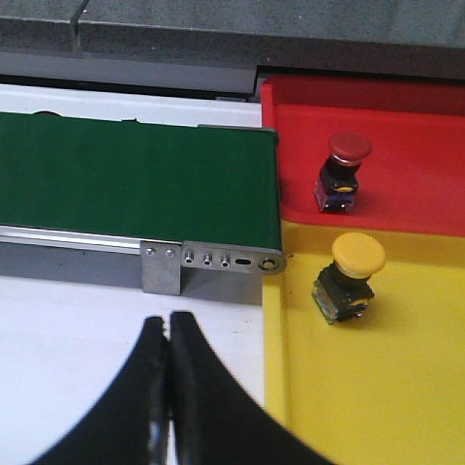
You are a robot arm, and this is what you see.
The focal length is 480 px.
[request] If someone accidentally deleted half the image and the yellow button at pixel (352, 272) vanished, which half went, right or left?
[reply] right
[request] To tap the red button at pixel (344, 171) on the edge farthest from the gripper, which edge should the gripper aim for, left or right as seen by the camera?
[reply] right
